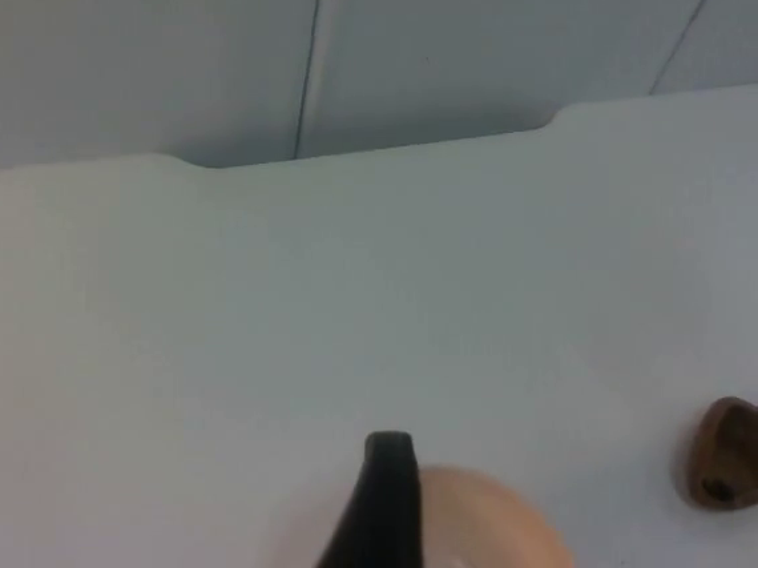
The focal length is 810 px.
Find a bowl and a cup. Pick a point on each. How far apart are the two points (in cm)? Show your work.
Bowl: pixel (494, 530), depth ≈ 49.5 cm
Cup: pixel (722, 452), depth ≈ 59.3 cm
Difference in the image plane ≈ 18.4 cm
Depth difference = 59.3 - 49.5 = 9.8 cm
Distance = √(difference in the image plane² + depth difference²) = √(18.4² + 9.8²) = 20.8 cm
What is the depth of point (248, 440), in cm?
55.4
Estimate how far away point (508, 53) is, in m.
0.76
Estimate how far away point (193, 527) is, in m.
0.51
